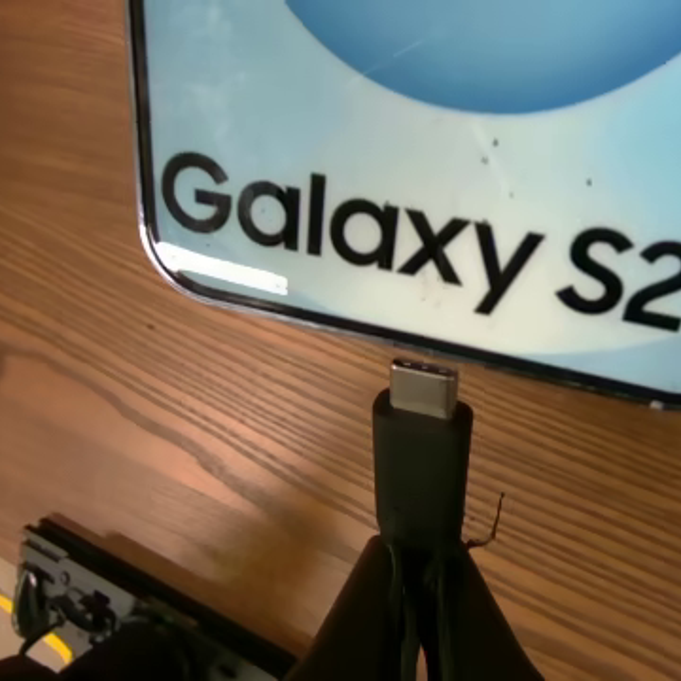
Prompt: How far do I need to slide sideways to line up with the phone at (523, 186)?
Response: 0.4 inches right

